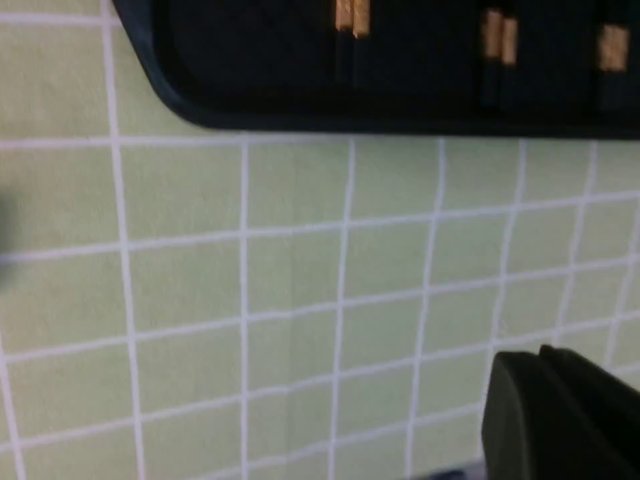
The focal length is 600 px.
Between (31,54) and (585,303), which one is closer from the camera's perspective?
(31,54)

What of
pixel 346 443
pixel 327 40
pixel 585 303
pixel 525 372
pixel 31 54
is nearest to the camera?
pixel 525 372

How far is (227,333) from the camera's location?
266mm

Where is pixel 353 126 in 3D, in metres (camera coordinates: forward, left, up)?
(0.249, -0.014, 0.047)

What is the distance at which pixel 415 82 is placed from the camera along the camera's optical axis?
260 mm

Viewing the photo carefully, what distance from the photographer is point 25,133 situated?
204 mm

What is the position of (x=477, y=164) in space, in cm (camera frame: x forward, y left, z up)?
(29.6, -7.6, 3.7)

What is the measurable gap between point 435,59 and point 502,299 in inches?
5.58

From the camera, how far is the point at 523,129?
0.287m

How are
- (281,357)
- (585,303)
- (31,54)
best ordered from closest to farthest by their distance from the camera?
(31,54), (281,357), (585,303)

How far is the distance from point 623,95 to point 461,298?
13.7cm

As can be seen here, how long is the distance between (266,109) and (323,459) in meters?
0.189

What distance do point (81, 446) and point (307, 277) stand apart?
121mm

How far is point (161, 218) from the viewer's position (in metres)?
0.235

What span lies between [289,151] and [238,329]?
8.3 centimetres

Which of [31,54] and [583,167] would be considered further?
[583,167]

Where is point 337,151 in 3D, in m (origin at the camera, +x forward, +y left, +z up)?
(0.260, -0.008, 0.038)

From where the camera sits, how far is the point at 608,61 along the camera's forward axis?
304mm

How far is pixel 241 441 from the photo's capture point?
0.290 m

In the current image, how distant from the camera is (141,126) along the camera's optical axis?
221 mm

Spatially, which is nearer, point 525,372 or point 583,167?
point 525,372

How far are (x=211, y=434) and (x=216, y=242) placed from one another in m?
0.096

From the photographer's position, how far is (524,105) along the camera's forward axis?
0.292 metres
